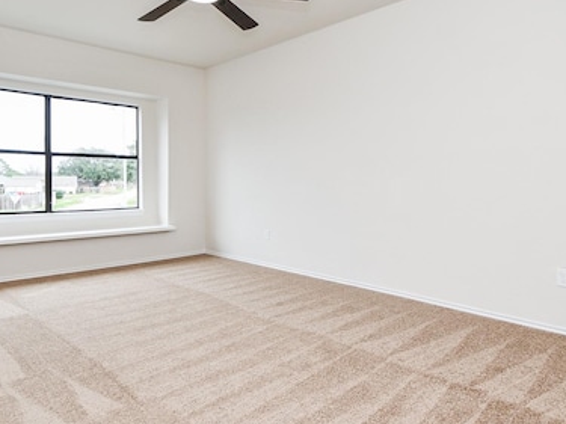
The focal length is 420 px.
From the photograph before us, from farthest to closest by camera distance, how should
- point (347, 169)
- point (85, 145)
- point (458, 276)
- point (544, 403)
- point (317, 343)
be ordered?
point (85, 145), point (347, 169), point (458, 276), point (317, 343), point (544, 403)

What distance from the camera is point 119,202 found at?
554 cm

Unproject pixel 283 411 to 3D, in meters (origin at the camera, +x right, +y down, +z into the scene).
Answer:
(0.00, 0.90, 2.00)

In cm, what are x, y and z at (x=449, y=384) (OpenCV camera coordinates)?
(86, 88, 224)

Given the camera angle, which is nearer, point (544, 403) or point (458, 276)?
point (544, 403)

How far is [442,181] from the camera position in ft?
11.3

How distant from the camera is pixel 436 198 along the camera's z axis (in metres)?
3.50

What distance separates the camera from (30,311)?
347 centimetres

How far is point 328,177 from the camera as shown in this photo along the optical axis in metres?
4.34

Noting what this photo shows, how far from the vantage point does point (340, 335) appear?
2.91m

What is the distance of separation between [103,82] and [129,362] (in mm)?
3631

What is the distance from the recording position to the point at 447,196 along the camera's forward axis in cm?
343

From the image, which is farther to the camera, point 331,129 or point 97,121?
point 97,121

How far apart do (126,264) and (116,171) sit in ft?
4.03

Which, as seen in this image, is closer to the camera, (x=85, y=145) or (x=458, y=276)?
(x=458, y=276)

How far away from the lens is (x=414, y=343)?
109 inches

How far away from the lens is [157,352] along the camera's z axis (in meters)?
2.67

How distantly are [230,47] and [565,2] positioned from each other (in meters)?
3.34

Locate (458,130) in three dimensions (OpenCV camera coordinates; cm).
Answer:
(142, -67, 332)

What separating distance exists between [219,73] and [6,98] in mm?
2493

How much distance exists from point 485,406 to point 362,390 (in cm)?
56

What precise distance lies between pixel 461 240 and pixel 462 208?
257 millimetres

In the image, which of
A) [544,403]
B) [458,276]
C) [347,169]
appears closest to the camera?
[544,403]
